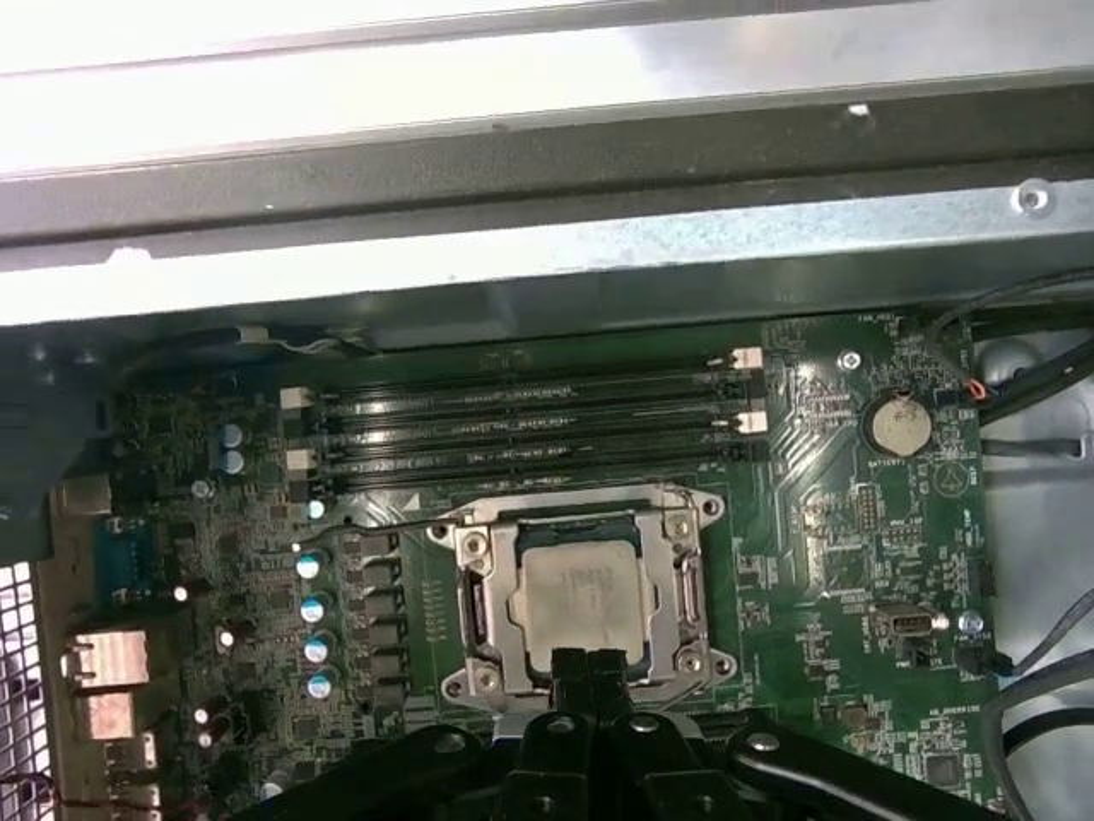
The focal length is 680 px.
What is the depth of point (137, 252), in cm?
8.6
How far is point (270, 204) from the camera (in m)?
0.08
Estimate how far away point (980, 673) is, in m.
0.22
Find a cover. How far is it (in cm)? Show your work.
Location: (482, 592)
Opposite edges: (458, 614), (704, 590)
Size in the image = √((704 - 458)² + (614 - 590)²) = 247 px
Physical size ≈ 8.4 cm
Depth = focal length · physical size / size in the image = 680 · 8.4 / 247 = 23.1 cm
